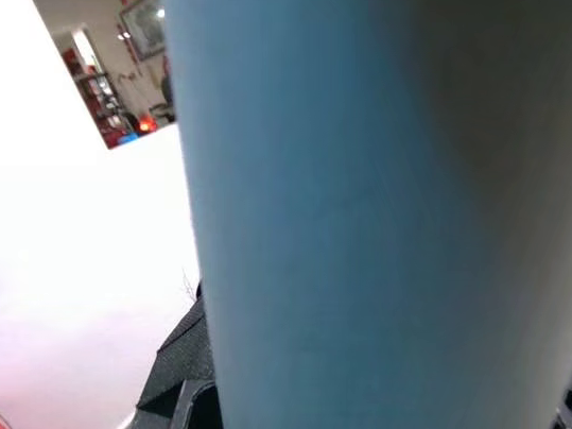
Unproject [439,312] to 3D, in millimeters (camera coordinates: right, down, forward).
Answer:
(17, 11, 47)

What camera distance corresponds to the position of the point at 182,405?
0.064 meters

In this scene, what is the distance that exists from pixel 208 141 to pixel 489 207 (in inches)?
1.19

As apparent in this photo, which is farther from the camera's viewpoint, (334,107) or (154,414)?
(154,414)

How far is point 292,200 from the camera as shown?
44 millimetres

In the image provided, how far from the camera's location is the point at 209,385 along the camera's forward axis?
0.066 metres

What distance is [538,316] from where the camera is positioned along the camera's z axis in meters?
0.049

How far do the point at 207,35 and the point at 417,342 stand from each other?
0.132 ft

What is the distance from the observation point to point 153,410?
65 millimetres

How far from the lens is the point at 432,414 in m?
0.054

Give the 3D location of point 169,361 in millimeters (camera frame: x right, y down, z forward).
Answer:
(-19, 24, 71)

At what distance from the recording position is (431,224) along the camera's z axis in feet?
0.139

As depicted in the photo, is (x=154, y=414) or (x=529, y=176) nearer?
(x=529, y=176)

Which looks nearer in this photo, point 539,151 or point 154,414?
point 539,151

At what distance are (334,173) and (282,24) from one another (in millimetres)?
14

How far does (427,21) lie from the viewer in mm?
35

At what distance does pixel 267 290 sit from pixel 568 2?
0.041 m

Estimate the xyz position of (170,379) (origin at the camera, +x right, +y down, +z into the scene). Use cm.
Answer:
(-1.8, 2.6, 6.8)

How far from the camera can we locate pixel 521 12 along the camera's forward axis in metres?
0.035

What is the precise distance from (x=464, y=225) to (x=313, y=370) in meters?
0.026
